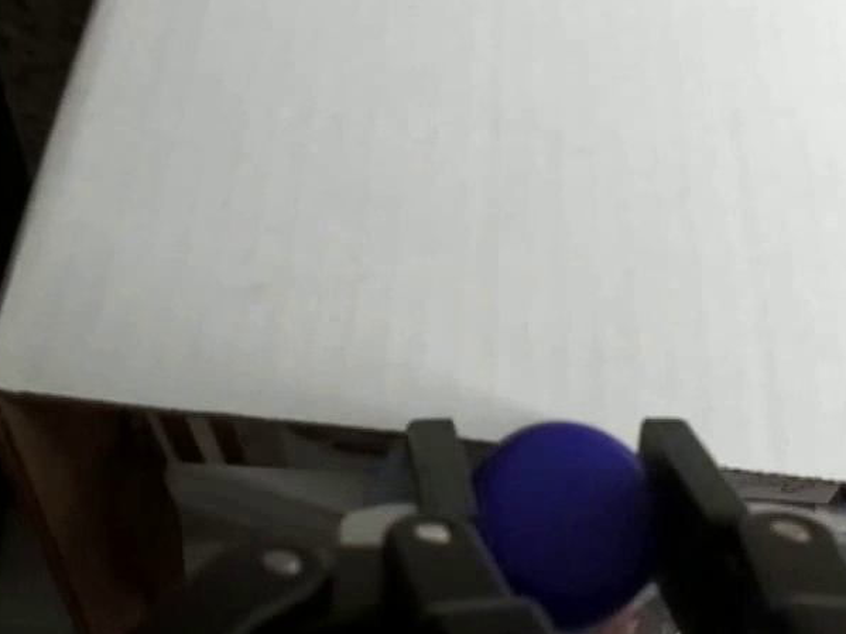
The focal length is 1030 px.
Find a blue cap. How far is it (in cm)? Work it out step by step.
Location: (561, 479)
Opposite edges: (521, 429), (621, 606)
Span in the image = √((621 - 521)² + (606 - 429)²) = 203 px
Actual span ≈ 2.9 cm
Depth = focal length × actual span / span in the image = 1030 × 2.9 / 203 = 14.7 cm
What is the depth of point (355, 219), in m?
0.20
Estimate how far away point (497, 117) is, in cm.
21.4
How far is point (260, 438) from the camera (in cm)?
25.7
